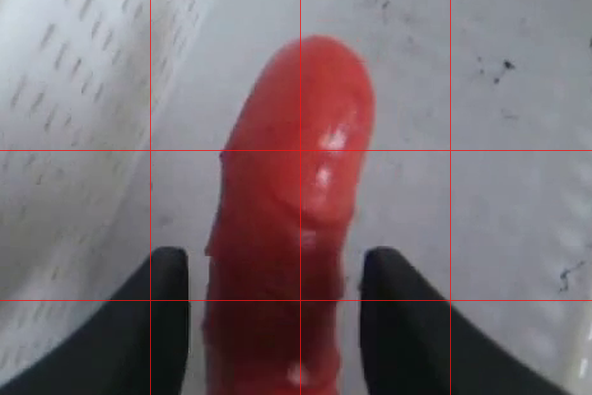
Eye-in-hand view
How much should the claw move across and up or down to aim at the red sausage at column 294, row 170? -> 0.1 inches to the right / 1.2 inches up
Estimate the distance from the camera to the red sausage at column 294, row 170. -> 3.9 inches
